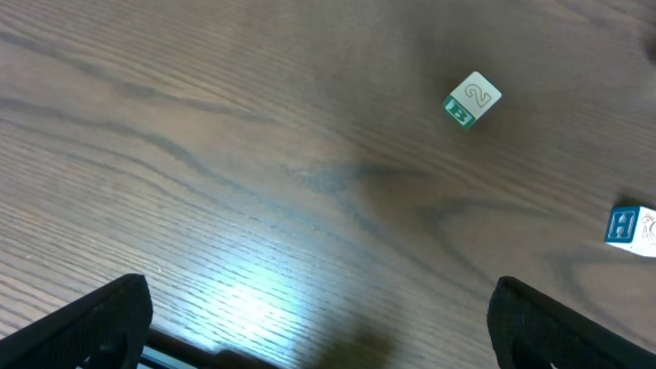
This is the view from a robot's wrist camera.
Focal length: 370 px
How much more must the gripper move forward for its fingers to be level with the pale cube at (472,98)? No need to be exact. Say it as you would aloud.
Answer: twenty-two centimetres
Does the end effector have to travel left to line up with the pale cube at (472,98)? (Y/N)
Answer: N
